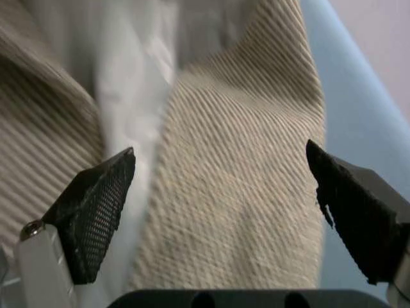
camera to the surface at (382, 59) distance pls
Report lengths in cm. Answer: It's roughly 47.6 cm from the lens.
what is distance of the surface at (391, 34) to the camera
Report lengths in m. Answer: 0.465 m, roughly.
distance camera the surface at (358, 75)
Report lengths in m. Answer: Roughly 0.392 m.
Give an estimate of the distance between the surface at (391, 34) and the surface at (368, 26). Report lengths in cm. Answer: Just about 4.8 cm.
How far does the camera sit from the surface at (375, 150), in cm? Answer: Maybe 37.6 cm.
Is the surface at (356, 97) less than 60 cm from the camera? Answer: Yes.
